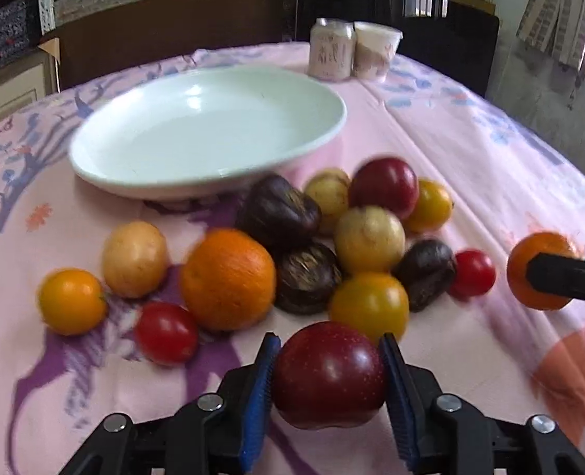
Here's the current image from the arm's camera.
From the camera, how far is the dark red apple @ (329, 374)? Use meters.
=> 0.087 m.
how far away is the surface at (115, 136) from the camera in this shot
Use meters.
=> 0.283 m.
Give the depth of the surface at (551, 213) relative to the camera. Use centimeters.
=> 23.0 cm.
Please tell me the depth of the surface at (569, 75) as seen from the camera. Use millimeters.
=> 863 mm.
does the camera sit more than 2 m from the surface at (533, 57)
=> No.
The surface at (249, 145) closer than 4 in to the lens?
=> No.
